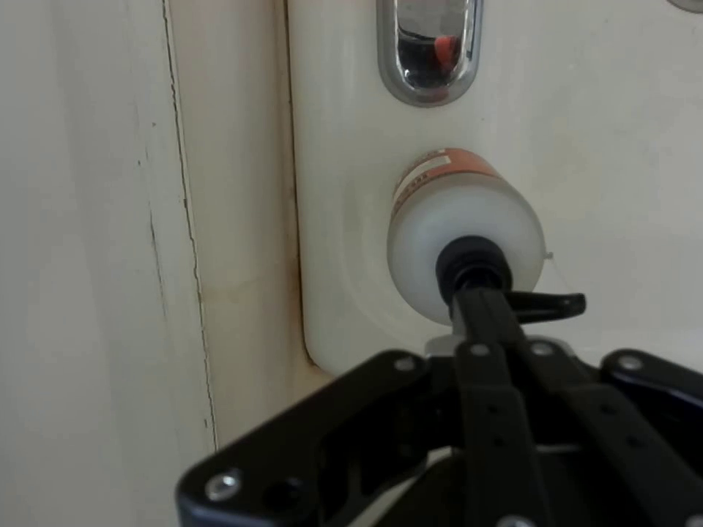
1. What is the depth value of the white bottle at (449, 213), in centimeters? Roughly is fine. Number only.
20
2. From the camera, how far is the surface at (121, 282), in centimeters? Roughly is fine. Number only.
21
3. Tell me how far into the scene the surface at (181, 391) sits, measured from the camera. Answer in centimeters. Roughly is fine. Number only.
28
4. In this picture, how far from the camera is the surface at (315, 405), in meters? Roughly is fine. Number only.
0.11
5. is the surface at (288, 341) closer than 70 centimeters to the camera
Yes
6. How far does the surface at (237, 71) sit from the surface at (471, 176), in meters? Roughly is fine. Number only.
0.12
